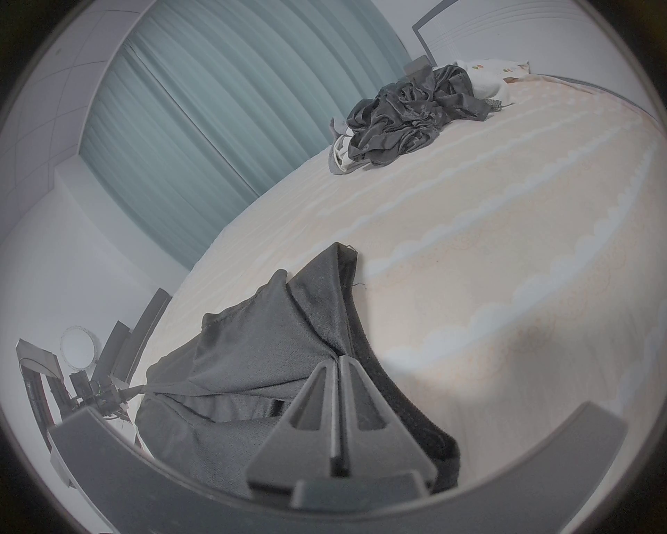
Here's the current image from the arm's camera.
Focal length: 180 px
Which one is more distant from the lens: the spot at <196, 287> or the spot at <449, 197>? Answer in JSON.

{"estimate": "spot at <196, 287>"}

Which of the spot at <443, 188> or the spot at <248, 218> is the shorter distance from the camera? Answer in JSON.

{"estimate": "spot at <443, 188>"}

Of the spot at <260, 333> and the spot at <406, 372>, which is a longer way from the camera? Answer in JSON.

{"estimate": "spot at <260, 333>"}

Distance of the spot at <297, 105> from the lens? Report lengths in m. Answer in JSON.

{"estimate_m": 1.063}

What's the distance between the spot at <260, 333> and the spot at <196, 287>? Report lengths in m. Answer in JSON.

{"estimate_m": 0.583}

